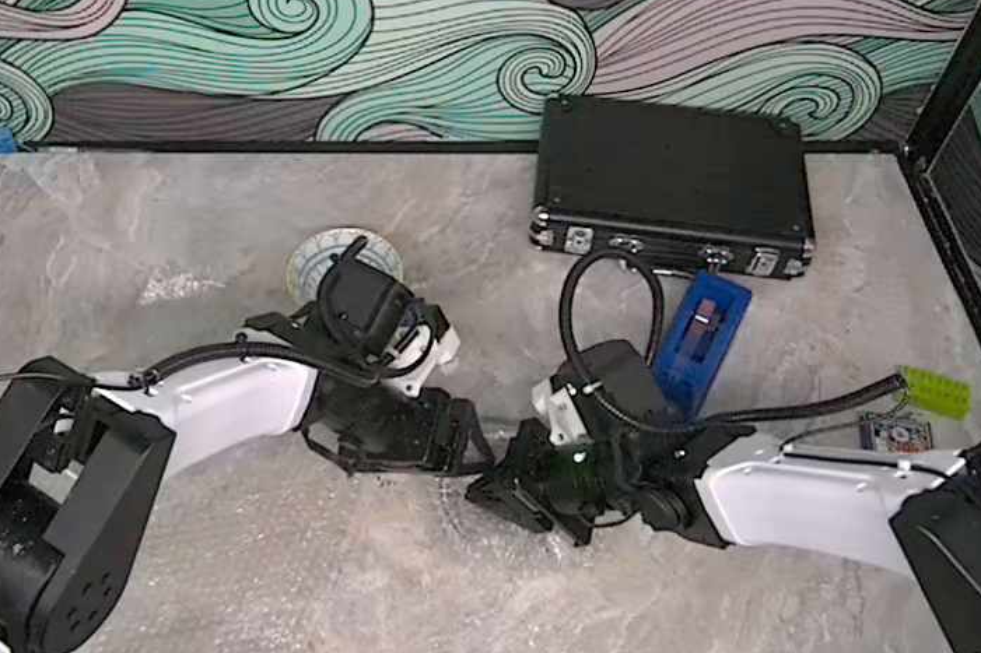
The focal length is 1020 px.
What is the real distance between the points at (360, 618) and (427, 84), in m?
0.62
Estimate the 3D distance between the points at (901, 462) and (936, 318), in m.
0.62
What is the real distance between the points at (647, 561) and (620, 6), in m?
0.60
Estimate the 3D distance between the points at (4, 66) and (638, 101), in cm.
75.5
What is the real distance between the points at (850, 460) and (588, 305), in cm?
51.5
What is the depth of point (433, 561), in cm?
90.5
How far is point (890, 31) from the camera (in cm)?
116.6
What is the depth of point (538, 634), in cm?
86.4
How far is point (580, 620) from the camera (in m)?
0.87
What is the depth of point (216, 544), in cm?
91.5
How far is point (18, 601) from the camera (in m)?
0.49
